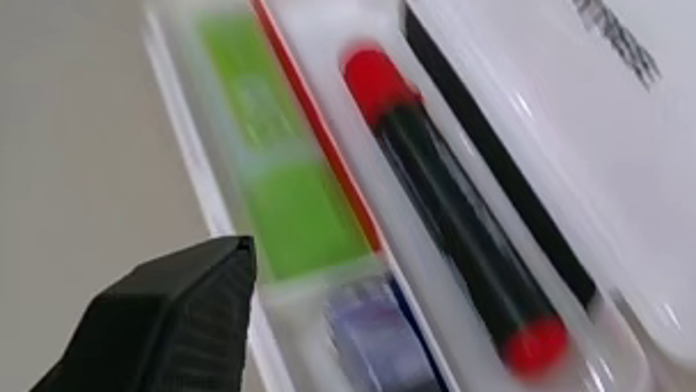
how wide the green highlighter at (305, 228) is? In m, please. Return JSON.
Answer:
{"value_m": 0.027}
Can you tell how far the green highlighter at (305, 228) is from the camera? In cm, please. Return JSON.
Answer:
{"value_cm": 25.9}
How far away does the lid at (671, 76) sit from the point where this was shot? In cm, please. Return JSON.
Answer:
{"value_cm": 24.6}
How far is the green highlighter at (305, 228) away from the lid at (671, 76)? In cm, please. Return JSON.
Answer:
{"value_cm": 11.0}
